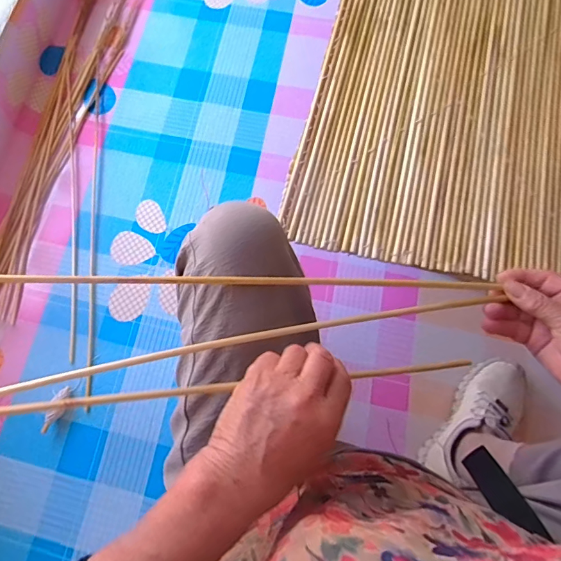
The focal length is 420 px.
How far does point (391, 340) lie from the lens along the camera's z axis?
762 millimetres

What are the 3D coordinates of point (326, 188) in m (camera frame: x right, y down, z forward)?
(0.053, -0.117, 0.532)

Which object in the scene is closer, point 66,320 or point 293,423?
point 293,423

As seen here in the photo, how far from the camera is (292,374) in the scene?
32.3cm

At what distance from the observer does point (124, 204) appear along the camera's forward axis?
0.771 m

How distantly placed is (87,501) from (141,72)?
0.811m

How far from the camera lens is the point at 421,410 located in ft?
2.586

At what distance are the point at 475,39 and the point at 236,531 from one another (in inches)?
25.08

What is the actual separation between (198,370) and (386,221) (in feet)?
0.973

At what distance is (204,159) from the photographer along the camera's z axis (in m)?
0.812

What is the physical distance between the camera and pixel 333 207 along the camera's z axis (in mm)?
528

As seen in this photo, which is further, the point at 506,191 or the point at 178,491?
the point at 506,191

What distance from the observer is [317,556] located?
0.261m

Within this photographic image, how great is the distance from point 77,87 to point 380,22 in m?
0.597

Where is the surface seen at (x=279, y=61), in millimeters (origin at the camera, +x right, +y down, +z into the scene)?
(-7, -468, 863)

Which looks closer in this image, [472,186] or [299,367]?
[299,367]

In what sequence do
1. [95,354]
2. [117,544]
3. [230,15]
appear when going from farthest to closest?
[230,15] → [95,354] → [117,544]

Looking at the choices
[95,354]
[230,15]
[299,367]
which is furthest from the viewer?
[230,15]

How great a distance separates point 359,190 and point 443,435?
1.275 ft

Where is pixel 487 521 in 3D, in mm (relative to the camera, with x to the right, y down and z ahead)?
(139, 164, 340)

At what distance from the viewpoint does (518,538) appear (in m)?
0.341

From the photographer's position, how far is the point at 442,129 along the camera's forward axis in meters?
0.556

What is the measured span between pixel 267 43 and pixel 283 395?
0.807 m
